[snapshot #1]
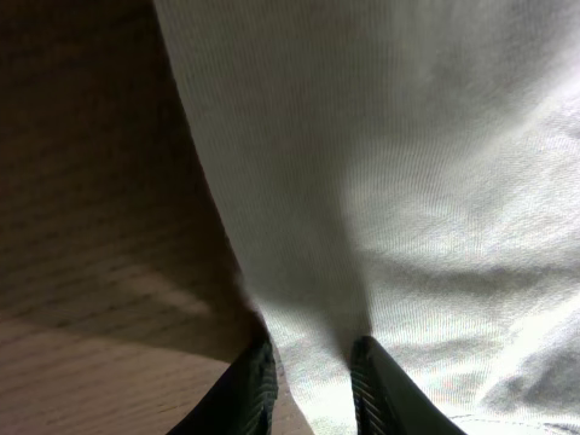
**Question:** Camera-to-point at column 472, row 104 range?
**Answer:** 0.066 m

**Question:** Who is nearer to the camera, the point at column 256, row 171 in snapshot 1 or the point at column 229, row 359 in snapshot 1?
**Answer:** the point at column 256, row 171 in snapshot 1

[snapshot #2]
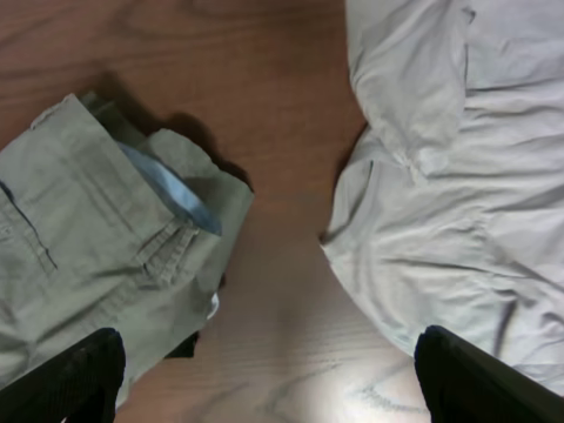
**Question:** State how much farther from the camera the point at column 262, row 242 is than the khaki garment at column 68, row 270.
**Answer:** 0.108 m

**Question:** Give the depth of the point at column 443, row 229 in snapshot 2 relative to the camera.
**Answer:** 0.407 m

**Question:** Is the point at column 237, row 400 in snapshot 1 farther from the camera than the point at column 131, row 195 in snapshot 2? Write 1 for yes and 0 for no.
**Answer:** 0

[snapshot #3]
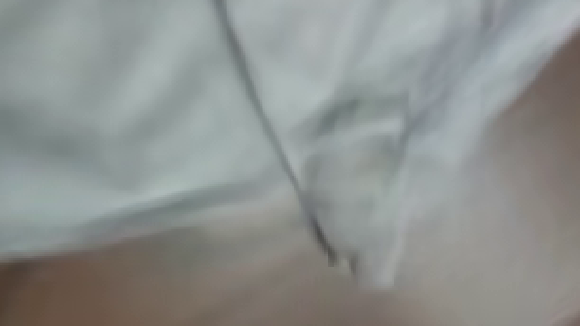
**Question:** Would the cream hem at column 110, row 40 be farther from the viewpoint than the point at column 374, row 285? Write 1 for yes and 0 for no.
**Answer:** 0

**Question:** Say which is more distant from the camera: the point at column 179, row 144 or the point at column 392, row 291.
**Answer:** the point at column 392, row 291

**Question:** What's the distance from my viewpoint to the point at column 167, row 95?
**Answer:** 0.170 m

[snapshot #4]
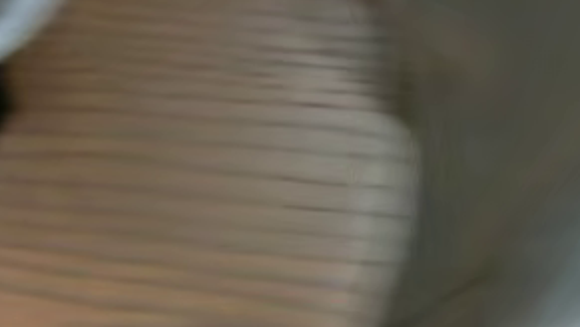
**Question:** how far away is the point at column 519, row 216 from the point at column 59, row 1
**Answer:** 0.103 m

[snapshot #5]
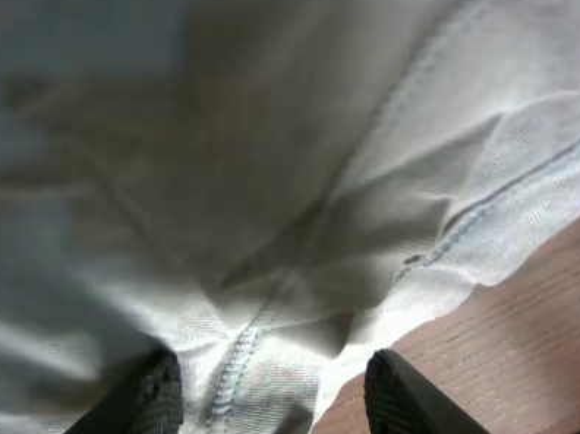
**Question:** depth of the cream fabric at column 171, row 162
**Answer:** 0.067 m

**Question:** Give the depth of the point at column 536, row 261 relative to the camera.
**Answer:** 0.100 m

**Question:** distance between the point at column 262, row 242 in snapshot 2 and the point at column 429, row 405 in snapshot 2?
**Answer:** 0.339 m

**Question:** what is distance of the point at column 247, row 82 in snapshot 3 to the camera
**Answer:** 0.174 m

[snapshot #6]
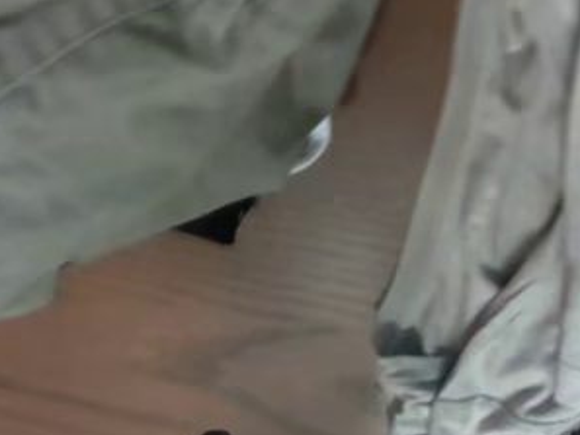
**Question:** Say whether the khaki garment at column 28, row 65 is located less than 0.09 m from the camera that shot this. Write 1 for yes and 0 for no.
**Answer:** 0

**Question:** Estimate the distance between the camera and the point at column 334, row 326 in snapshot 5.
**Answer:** 0.095 m

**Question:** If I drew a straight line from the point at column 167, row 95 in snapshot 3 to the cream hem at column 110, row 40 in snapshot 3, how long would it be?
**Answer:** 0.022 m

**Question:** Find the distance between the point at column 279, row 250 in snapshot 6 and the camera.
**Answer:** 0.317 m

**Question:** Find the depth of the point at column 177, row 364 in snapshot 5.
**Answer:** 0.093 m

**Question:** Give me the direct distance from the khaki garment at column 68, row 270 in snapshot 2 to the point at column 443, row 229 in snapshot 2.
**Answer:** 0.364 m

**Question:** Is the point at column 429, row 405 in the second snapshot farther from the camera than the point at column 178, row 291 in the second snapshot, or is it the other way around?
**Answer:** the point at column 178, row 291 in the second snapshot

